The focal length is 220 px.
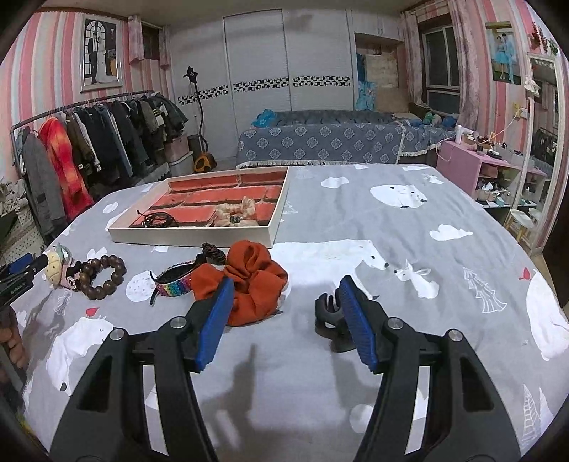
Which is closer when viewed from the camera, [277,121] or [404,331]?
[404,331]

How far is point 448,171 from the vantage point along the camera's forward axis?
137.1 cm

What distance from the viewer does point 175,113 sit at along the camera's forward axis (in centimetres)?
214.5

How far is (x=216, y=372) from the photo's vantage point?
0.147 meters

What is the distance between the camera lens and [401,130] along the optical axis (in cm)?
141.4

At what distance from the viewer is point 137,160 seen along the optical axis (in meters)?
1.599

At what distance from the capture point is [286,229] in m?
0.322

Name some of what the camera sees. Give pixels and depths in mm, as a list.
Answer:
- red-lined tray (274, 224): 301 mm
- bed (427, 256): 232 mm

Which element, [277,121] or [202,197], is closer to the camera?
[202,197]

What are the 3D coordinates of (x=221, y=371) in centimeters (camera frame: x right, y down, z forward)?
(-5.2, 12.1, 14.8)

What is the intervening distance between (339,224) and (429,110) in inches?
127.64

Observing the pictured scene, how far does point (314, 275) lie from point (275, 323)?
7.4cm

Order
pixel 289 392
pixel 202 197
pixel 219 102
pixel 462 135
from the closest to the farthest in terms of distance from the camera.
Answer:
pixel 289 392
pixel 202 197
pixel 462 135
pixel 219 102

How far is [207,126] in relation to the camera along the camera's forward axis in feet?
10.626

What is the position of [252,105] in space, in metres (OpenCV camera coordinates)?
(-0.509, -1.927, 3.087)

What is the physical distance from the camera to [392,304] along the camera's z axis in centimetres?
18.8

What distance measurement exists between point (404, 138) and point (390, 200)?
4.823 ft

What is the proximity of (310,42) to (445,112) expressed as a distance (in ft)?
7.349
